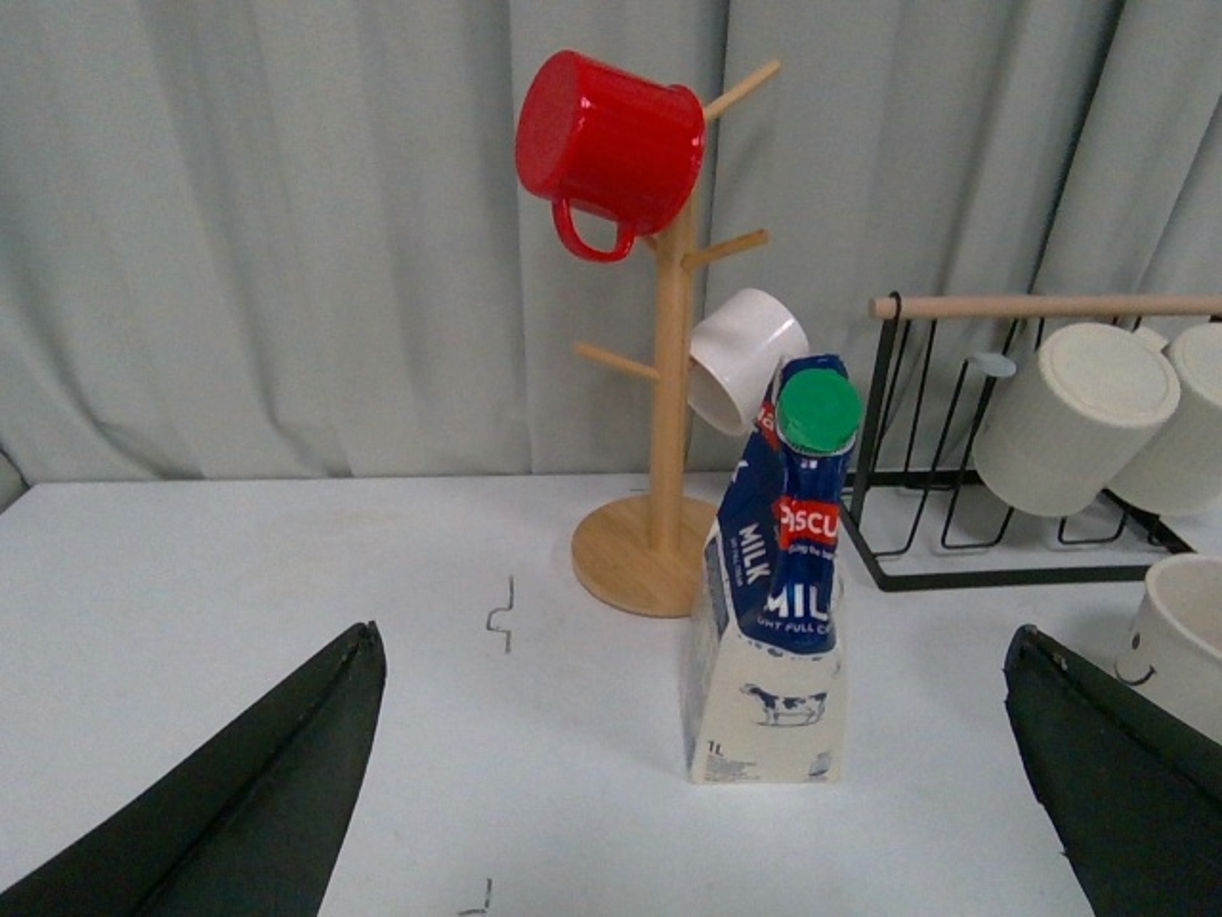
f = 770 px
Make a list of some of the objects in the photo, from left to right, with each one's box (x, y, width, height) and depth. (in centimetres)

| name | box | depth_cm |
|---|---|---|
| red mug | [516, 50, 189, 212] | 34.1 |
| wooden mug tree | [573, 61, 208, 556] | 51.3 |
| milk carton | [682, 355, 179, 428] | 32.3 |
| white mug | [687, 288, 123, 148] | 44.8 |
| black wire dish rack | [842, 292, 380, 300] | 57.9 |
| white mug | [974, 323, 206, 195] | 41.0 |
| white mug | [1113, 554, 109, 187] | 35.3 |

